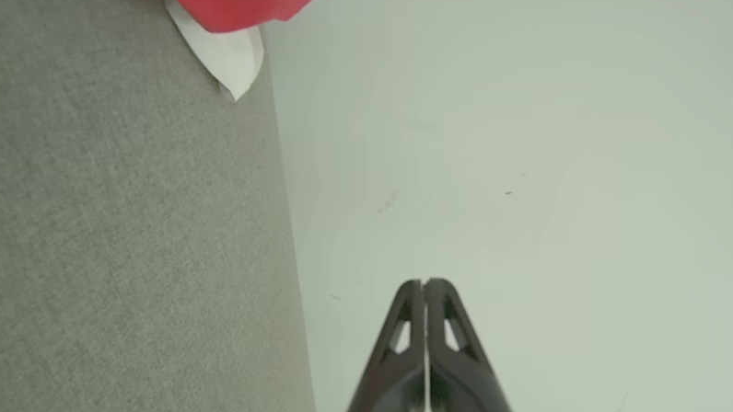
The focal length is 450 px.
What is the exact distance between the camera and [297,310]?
43.3 centimetres

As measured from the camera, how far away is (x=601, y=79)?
55.1 centimetres

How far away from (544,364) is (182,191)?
2.231 ft

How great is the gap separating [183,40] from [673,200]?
0.633m

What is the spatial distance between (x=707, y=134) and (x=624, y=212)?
0.143 m

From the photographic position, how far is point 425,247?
0.653 m

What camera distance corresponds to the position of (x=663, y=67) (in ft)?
1.765

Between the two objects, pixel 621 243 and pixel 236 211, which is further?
pixel 621 243

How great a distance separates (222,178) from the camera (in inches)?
10.87

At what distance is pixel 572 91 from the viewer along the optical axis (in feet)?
1.831

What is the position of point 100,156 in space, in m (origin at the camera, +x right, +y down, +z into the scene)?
(-0.098, -0.018, 0.180)

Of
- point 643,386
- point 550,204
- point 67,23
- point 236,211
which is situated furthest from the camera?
point 643,386

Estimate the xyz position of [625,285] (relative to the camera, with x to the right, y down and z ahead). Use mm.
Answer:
(401, 121, 649)

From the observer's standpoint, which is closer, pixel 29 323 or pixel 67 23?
pixel 29 323

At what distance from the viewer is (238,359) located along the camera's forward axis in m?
0.285

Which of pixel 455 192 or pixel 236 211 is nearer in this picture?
pixel 236 211

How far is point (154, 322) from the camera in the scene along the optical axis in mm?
204

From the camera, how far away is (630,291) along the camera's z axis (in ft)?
2.138

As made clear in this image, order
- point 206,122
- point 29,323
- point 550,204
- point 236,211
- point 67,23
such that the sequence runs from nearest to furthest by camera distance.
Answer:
point 29,323
point 67,23
point 206,122
point 236,211
point 550,204

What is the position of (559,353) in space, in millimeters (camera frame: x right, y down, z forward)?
(324, 247, 707)

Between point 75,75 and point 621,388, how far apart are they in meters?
0.859

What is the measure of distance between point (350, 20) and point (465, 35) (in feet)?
0.443

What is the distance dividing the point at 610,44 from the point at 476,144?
0.645ft
